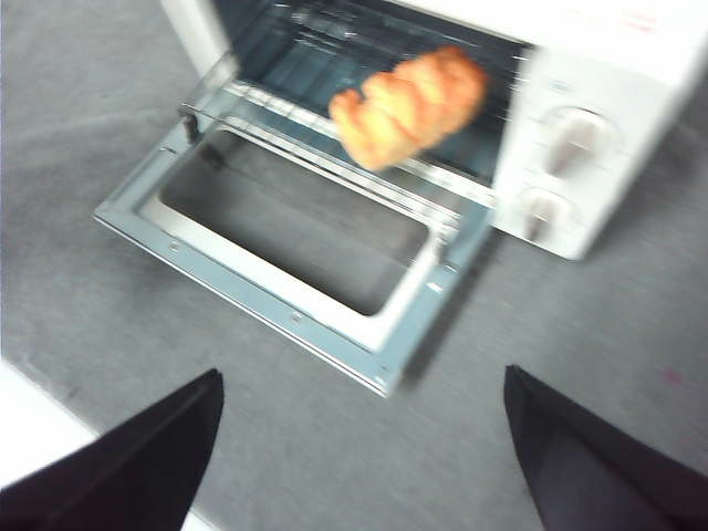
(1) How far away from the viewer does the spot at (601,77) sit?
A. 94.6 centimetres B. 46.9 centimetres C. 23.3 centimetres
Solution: C
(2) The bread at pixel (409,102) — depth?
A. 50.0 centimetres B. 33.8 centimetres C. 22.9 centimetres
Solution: B
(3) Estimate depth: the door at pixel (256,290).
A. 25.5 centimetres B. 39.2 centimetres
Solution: B
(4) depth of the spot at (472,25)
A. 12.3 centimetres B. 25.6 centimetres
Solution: B
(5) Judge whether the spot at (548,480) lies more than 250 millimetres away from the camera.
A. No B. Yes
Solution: A
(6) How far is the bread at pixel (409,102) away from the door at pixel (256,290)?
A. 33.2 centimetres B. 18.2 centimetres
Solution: B
